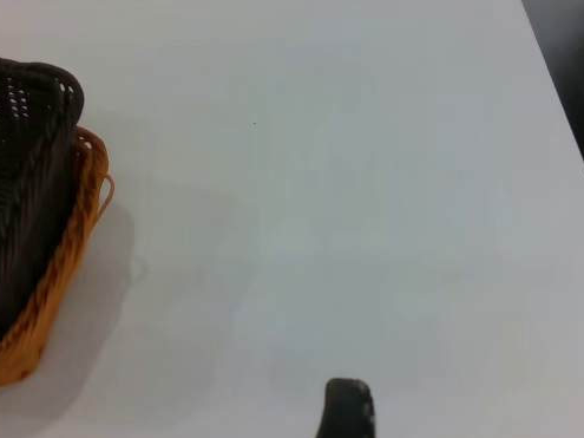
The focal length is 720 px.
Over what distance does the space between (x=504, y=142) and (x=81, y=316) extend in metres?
0.385

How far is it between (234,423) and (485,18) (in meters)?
0.487

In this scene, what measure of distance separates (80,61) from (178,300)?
284mm

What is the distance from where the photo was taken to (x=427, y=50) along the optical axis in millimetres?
709

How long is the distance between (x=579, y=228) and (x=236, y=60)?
1.129 feet

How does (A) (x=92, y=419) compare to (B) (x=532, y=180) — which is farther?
(B) (x=532, y=180)

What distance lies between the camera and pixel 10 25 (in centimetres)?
71.6

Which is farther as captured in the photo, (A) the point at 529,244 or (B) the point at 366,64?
(B) the point at 366,64

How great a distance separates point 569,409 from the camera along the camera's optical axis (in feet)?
1.624

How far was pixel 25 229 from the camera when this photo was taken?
40.4 centimetres

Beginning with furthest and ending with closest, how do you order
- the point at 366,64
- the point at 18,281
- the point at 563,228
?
the point at 366,64 → the point at 563,228 → the point at 18,281

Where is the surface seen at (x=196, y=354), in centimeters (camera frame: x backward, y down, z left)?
(-51.2, 9.7, 6.9)

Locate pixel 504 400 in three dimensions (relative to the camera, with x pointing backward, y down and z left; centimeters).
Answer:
(-49.7, 12.5, -14.6)

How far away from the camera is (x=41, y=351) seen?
49.8cm

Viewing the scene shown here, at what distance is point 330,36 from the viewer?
2.355 ft

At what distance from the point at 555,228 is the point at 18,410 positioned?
0.427 m

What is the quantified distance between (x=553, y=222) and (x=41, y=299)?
0.397 m

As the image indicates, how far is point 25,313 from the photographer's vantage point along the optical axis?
42.5 cm

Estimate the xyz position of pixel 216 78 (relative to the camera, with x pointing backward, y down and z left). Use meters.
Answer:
(-0.679, -0.133, 0.071)

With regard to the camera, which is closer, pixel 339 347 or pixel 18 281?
pixel 18 281

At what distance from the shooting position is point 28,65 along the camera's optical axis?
1.545ft

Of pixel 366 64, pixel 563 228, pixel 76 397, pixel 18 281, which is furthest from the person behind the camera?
pixel 366 64

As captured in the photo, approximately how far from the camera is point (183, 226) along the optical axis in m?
0.579
